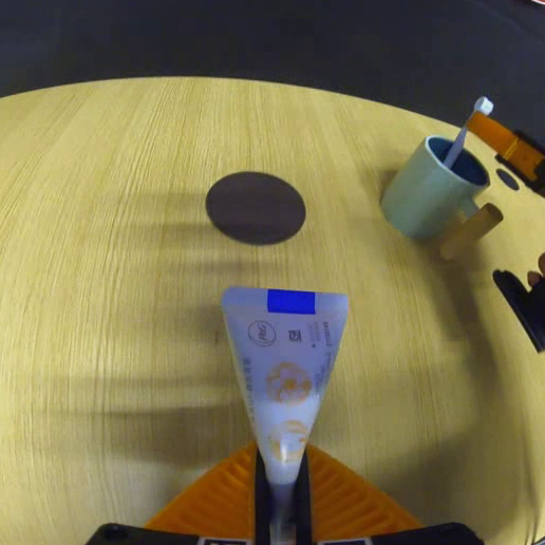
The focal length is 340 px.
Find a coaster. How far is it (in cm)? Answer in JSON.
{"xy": [256, 208], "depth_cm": 32.5}
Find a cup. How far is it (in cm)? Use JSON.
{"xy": [428, 196], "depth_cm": 29.6}
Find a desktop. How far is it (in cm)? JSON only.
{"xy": [26, 339], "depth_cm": 21.8}
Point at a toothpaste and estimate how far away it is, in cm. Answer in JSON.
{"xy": [284, 371], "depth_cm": 12.3}
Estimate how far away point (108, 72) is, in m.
0.354
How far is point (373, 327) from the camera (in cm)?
29.4
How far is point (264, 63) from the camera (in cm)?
39.6
